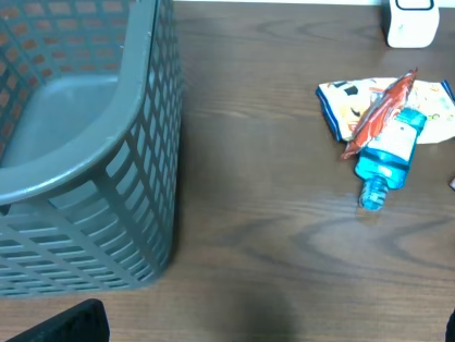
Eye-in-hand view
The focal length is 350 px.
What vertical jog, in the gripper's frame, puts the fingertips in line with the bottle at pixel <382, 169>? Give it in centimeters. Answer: It's 10.3 centimeters down in the gripper's frame.
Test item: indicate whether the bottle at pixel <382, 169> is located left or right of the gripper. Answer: My answer: right.
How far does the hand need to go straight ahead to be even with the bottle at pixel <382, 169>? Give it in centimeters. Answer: That'd be 37.0 centimeters.
